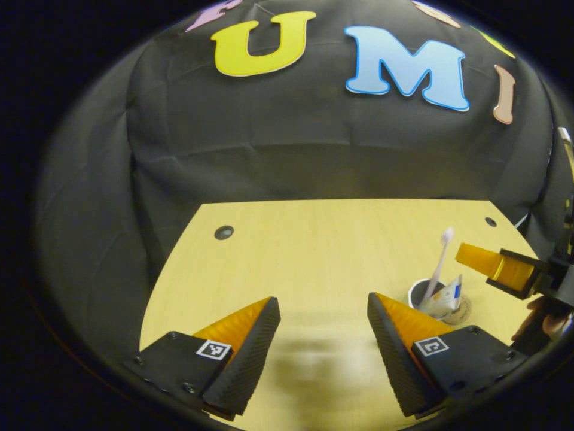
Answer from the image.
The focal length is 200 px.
Comparing pixel (368, 285) with pixel (371, 304), the nearer to the camera is pixel (371, 304).
Depth-wise, of pixel (473, 195) and pixel (237, 290), the nearer is pixel (237, 290).
Between pixel (255, 254) and pixel (296, 337), the one lying at greater depth is pixel (255, 254).
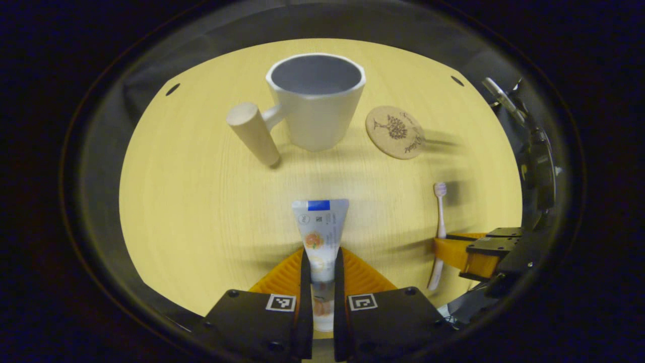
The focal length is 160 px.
Comparing pixel (332, 133) with pixel (383, 68), the nearer to the camera is pixel (332, 133).
Between pixel (322, 225) and pixel (401, 229), the one lying at greater depth is pixel (401, 229).
